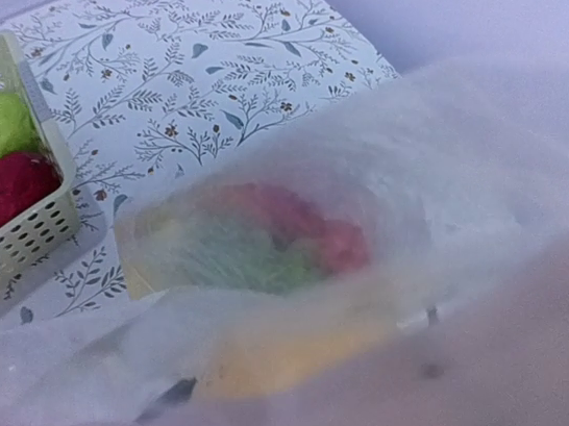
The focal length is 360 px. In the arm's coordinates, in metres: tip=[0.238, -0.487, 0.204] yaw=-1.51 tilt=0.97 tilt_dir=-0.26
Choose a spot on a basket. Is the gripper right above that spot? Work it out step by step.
Basket: pixel (48, 224)
Going straight down, the gripper lands at: (222, 384)
Gap right in the picture ≈ -0.151 m
Gap up in the picture ≈ 0.092 m
Picture right, in the arm's axes = (cos(yaw), sin(yaw)) = (cos(-1.51), sin(-1.51)) = (0.061, -0.998)
Picture up, in the arm's axes = (-sin(yaw), cos(yaw)) = (0.998, 0.061)
Move = gap right × picture right + gap up × picture up = -0.151 × (0.061, -0.998) + 0.092 × (0.998, 0.061) = (0.083, 0.156) m
New position = tip + move = (0.238, -0.487) + (0.083, 0.156) = (0.321, -0.331) m
Length of the move = √(0.083² + 0.156²) = 0.177 m
Lined up (within 0.02 m)? 0.177 ≥ 0.02, so no
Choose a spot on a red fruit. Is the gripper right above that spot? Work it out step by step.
Red fruit: pixel (25, 177)
Going straight down, the gripper lands at: (222, 384)
Gap right in the picture ≈ -0.170 m
Gap up in the picture ≈ 0.114 m
Picture right, in the arm's axes = (cos(yaw), sin(yaw)) = (cos(-1.51), sin(-1.51)) = (0.061, -0.998)
Picture up, in the arm's axes = (-sin(yaw), cos(yaw)) = (0.998, 0.061)
Move = gap right × picture right + gap up × picture up = -0.170 × (0.061, -0.998) + 0.114 × (0.998, 0.061) = (0.103, 0.177) m
New position = tip + move = (0.238, -0.487) + (0.103, 0.177) = (0.341, -0.310) m
Length of the move = √(0.103² + 0.177²) = 0.205 m
Lined up (within 0.02 m)? 0.205 ≥ 0.02, so no
